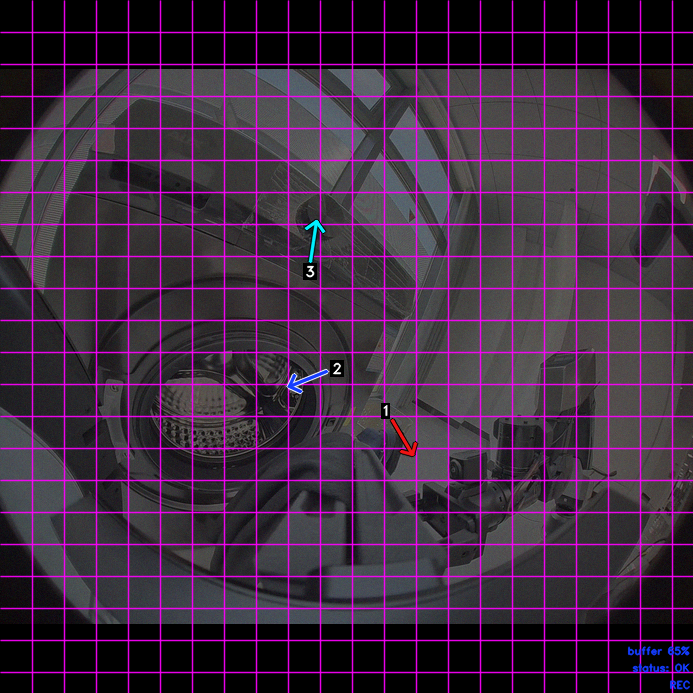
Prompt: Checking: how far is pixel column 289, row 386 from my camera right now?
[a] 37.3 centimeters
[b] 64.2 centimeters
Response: [b]

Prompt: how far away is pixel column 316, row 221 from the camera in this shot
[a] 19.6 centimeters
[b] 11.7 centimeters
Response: [a]

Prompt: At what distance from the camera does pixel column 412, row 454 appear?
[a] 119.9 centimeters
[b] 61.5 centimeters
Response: [a]

